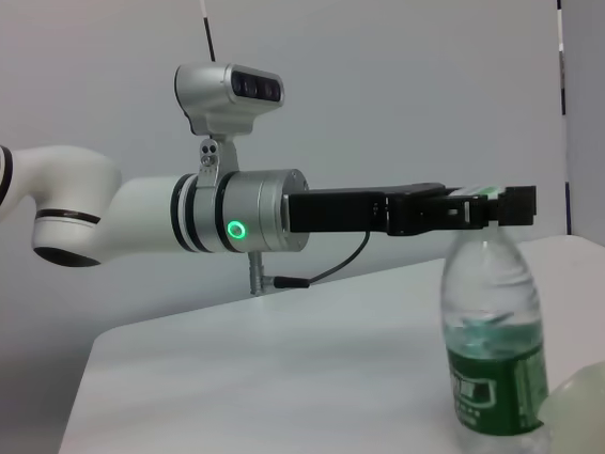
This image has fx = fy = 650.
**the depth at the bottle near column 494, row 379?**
It's about 40.2 centimetres away.

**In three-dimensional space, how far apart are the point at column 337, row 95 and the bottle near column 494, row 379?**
43.9 centimetres

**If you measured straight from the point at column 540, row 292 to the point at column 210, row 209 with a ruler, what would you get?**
40.0 centimetres or so.

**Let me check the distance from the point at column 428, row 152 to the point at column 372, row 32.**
I get 15.8 centimetres.

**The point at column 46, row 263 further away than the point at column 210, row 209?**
yes

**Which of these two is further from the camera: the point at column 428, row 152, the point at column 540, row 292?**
the point at column 428, row 152

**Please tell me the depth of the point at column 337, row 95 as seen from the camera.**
That's 75.6 centimetres.

